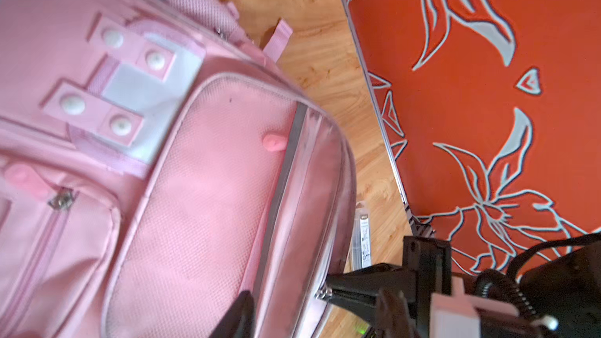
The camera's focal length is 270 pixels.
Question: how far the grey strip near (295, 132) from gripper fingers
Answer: 15.3 cm.

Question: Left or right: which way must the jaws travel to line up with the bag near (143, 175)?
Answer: Left.

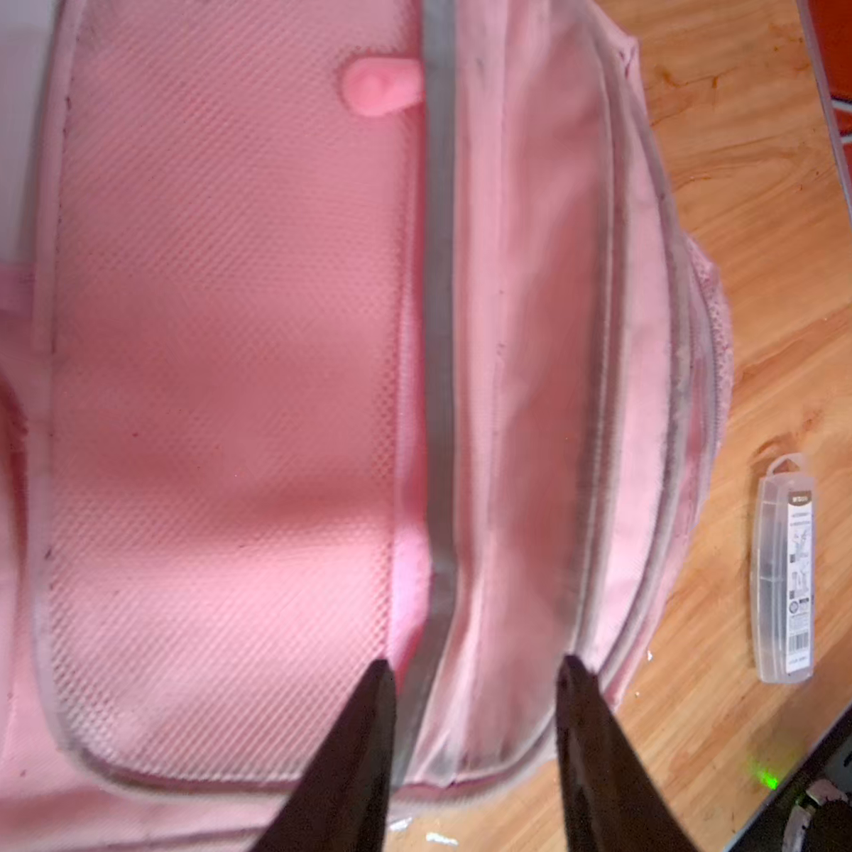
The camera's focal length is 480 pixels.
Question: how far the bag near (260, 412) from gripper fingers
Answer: 8.4 cm.

